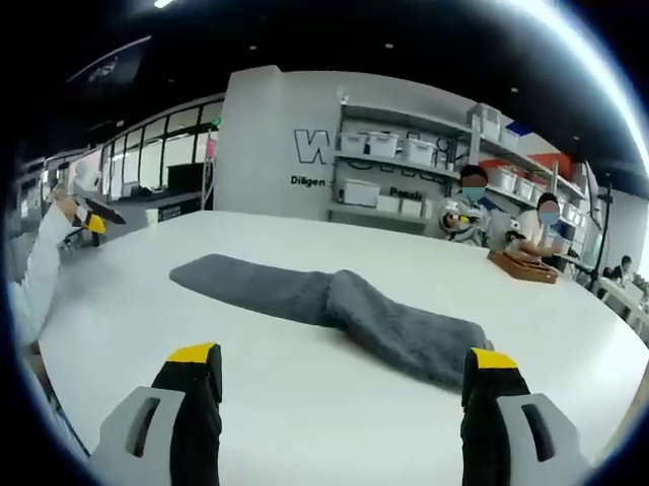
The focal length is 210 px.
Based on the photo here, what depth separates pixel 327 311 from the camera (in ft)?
1.03

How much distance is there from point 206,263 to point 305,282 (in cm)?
26.6

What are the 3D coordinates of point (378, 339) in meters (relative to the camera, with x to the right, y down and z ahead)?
(0.059, 0.124, 0.284)

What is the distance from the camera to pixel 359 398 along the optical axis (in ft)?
0.68

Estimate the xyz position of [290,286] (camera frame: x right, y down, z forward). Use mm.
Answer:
(-95, 68, 430)

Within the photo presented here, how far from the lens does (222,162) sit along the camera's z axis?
247.5 cm

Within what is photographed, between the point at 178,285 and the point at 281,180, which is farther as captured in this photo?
the point at 281,180

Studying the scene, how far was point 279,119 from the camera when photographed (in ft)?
7.77

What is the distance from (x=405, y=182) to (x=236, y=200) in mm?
2282

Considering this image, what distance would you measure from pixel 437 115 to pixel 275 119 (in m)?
2.18

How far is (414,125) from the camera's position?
213.0cm

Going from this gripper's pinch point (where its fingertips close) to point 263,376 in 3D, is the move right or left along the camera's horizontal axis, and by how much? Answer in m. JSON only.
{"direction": "left", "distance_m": 0.102}

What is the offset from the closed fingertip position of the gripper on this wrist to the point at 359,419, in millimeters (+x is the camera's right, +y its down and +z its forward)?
(13, 125, 52)

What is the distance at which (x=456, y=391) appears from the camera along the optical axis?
0.685ft

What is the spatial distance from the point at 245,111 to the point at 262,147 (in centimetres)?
60.8

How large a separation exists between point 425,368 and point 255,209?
291.4 centimetres

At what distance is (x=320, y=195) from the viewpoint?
8.893ft

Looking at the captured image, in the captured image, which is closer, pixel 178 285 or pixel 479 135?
pixel 178 285

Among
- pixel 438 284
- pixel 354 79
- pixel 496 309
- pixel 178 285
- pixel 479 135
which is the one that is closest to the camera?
pixel 178 285

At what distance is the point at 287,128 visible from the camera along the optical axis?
7.938 feet

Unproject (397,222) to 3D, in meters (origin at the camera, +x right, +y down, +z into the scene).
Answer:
(0.768, -0.393, 2.666)

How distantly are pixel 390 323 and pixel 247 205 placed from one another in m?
2.84

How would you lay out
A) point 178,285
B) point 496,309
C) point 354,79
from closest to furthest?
point 178,285 < point 496,309 < point 354,79

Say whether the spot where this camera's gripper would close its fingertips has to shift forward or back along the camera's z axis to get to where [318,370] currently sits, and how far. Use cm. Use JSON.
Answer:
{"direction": "forward", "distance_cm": 11.9}

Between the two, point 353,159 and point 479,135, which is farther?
point 353,159

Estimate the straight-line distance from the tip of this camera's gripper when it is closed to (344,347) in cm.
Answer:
18.5

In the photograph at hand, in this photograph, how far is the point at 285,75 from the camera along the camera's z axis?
2.15 m
